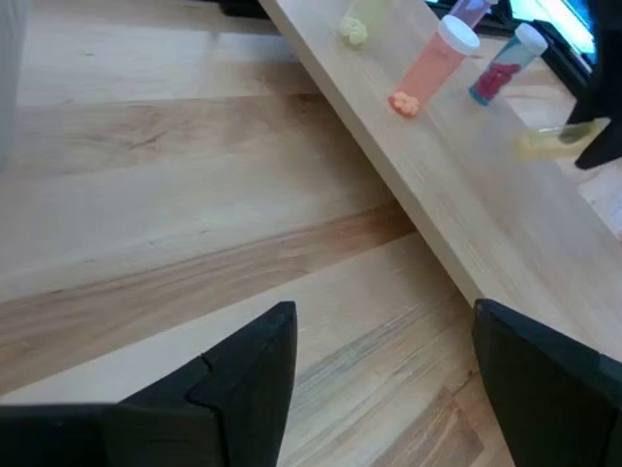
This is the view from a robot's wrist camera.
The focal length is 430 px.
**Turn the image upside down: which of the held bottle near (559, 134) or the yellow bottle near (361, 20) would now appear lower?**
The yellow bottle

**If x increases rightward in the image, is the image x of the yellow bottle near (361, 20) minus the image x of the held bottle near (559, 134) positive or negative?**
Negative

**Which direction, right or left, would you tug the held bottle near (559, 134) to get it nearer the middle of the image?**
Left

